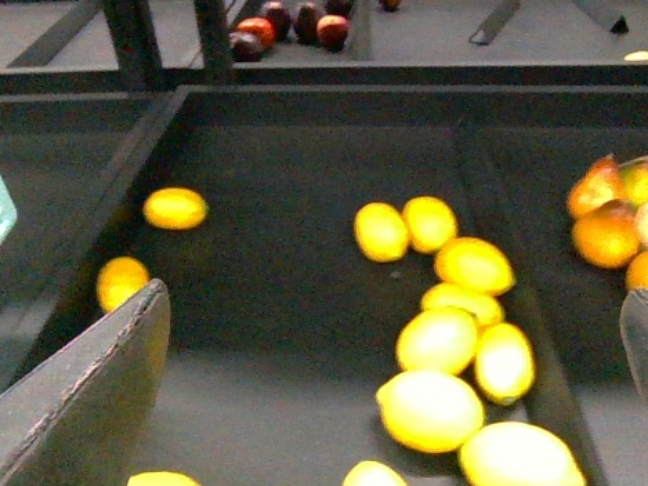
Determine whether one of the lemons is narrower than 3.8 cm. Answer yes or no.
Answer: no
Give me the range from the camera to the lemons. (Unit: centimetres)
Answer: roughly 46.2 cm
